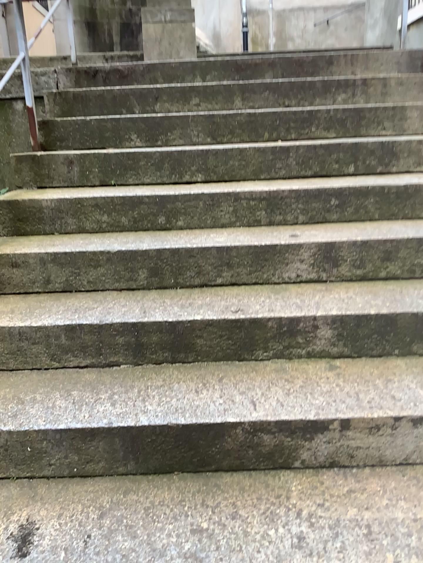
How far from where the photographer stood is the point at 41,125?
2.56 m

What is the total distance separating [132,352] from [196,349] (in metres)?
0.21

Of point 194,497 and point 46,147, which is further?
point 46,147

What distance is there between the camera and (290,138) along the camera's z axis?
253 centimetres

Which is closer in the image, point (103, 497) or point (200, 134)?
point (103, 497)

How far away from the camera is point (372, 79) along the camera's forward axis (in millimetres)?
2793

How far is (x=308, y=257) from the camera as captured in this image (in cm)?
179

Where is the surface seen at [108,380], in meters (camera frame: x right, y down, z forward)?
(-0.32, 0.33, 1.48)

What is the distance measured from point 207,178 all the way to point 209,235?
508 millimetres

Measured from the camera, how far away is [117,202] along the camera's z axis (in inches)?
82.2

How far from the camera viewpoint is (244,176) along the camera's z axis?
2.32m

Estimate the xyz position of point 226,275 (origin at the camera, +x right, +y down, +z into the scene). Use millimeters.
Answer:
(62, -2, 1774)

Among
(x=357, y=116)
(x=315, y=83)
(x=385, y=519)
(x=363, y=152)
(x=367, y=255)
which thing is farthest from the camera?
(x=315, y=83)

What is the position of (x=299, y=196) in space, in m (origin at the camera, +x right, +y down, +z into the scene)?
(0.42, -0.37, 2.19)

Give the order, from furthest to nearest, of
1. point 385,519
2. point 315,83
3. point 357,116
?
point 315,83, point 357,116, point 385,519

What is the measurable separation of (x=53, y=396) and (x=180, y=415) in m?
0.41

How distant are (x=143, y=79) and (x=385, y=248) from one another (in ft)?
6.24

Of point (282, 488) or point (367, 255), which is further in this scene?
point (367, 255)

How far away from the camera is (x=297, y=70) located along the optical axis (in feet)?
9.52

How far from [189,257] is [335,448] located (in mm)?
846

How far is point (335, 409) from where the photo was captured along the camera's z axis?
4.21ft

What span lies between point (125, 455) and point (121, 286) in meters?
0.68

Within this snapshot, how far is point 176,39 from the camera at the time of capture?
4395 mm
